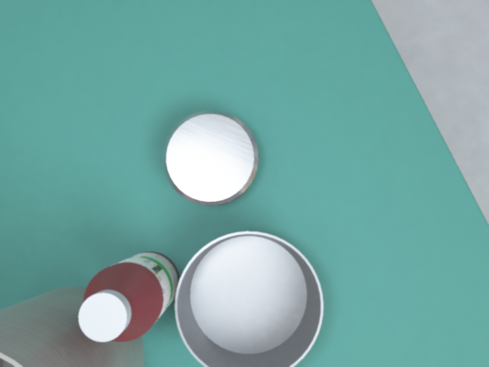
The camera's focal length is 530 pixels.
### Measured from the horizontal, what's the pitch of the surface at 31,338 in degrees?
90

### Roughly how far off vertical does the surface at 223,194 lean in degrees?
90

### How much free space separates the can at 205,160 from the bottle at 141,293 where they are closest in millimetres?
57

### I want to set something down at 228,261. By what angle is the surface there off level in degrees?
0

